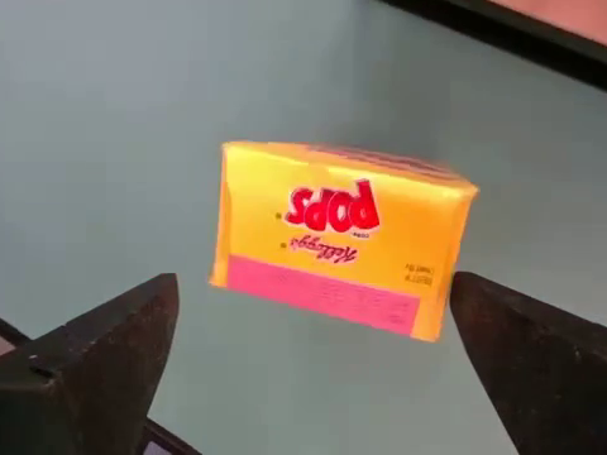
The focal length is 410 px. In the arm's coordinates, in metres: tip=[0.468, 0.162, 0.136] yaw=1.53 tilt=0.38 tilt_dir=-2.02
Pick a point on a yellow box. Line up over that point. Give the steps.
Yellow box: at (343, 219)
Spot straight below the gripper: (330, 291)
Error right in the image: about 0.002 m
Error up in the image: about 0.021 m
Image right, in the arm's axes = (cos(yaw), sin(yaw)) = (cos(1.53), sin(1.53)) = (0.041, 0.999)
Image up, in the arm's axes = (-sin(yaw), cos(yaw)) = (-0.999, 0.041)
Move = error right * image right + error up * image up = 0.002 * (0.041, 0.999) + 0.021 * (-0.999, 0.041) = (-0.021, 0.003) m
New position = tip + move = (0.468, 0.162) + (-0.021, 0.003) = (0.447, 0.165) m
Distance to move = sqrt((-0.021)^2 + 0.003^2) = 0.021 m
Lined up before the move (within 0.02 m)? 0.021 >= 0.02, so no
